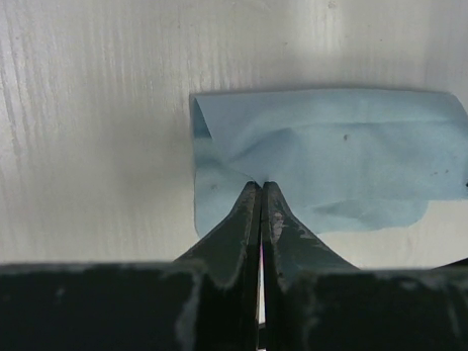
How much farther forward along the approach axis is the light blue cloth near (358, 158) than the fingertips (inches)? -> 1.1 in
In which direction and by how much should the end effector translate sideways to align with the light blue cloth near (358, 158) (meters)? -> 0.044 m right
